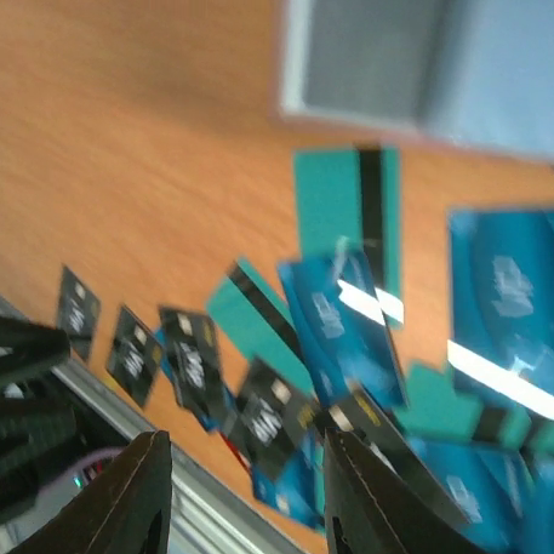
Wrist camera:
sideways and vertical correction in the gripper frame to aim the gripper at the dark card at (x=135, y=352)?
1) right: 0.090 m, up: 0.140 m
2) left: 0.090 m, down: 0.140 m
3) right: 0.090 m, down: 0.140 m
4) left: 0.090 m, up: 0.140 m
2
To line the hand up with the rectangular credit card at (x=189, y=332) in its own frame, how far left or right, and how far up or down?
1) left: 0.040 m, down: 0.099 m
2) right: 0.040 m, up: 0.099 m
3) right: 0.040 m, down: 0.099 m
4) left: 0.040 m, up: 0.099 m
1
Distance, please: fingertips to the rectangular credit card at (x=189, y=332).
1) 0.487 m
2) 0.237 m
2
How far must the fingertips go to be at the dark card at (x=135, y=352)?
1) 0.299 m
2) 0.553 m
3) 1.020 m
1
